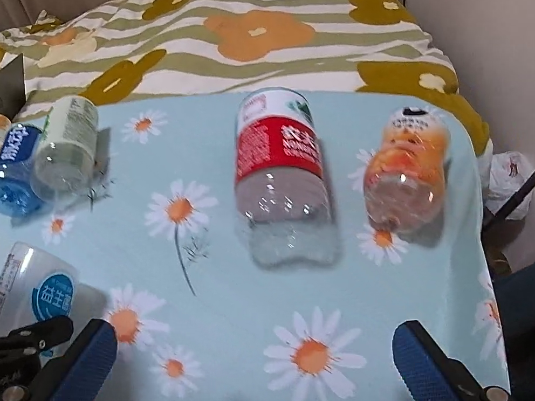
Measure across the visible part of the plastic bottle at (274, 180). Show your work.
Actual size ≈ 5.8 cm
Opposite edges: (235, 187), (322, 172)
Size in pixels = √((322 - 235)² + (187 - 172)²) = 88 px
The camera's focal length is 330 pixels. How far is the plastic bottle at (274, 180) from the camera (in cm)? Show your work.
Depth = focal length × actual size / size in pixels = 330 × 5.8 / 88 = 21.8 cm
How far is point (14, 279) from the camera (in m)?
0.17
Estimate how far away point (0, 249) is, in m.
0.28
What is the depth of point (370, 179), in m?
0.21
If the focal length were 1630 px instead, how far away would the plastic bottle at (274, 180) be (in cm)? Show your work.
Depth = focal length × actual size / size in pixels = 1630 × 5.8 / 88 = 107.4 cm
